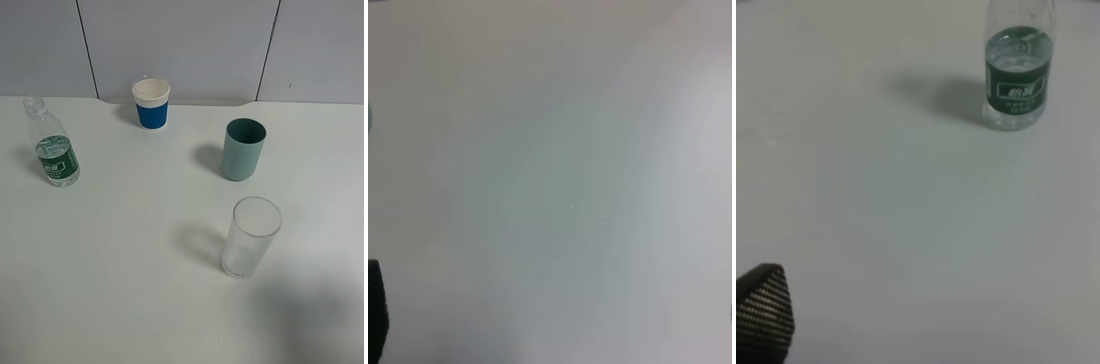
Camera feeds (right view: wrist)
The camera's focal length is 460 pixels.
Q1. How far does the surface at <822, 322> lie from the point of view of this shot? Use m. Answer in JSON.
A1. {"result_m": 0.359}

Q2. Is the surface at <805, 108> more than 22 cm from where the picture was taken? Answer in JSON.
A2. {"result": true}

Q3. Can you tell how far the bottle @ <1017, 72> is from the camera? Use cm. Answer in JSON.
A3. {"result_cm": 38.7}

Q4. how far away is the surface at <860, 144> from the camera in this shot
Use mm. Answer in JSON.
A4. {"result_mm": 474}

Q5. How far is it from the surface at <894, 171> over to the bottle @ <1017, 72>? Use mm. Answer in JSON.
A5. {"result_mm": 147}

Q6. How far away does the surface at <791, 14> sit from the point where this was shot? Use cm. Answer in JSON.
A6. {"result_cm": 64.0}

